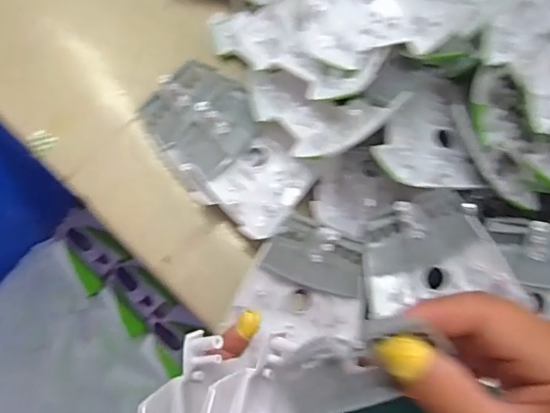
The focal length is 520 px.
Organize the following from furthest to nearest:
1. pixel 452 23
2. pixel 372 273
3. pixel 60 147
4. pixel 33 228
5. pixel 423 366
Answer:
1. pixel 33 228
2. pixel 60 147
3. pixel 372 273
4. pixel 452 23
5. pixel 423 366

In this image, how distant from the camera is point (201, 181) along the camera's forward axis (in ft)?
1.253

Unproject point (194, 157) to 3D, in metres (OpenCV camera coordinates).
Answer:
(-0.060, -0.037, 0.389)

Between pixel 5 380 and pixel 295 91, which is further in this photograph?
pixel 5 380

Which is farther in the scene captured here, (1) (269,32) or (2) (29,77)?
(2) (29,77)

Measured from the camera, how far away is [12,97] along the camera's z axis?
0.432m

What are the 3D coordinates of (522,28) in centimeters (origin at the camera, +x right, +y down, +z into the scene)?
(15.5, -11.2, 31.6)

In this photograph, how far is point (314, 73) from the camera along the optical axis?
348 mm

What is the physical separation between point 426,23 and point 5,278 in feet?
2.020

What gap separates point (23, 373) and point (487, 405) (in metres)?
0.657

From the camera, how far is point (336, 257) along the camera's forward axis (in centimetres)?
37.6

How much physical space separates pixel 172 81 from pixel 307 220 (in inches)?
6.23

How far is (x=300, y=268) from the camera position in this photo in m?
0.370

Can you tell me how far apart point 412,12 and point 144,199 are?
239mm

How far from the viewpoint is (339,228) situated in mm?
388

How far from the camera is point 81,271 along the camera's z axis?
717mm

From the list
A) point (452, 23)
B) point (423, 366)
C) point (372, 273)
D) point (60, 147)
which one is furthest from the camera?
point (60, 147)

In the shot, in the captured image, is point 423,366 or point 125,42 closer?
point 423,366

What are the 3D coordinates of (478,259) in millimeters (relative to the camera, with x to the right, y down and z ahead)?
(133, 34, 336)

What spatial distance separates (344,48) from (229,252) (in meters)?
0.165

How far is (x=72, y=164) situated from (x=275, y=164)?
0.528ft

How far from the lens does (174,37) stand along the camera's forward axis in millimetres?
452

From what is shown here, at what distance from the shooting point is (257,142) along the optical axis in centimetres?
39.5
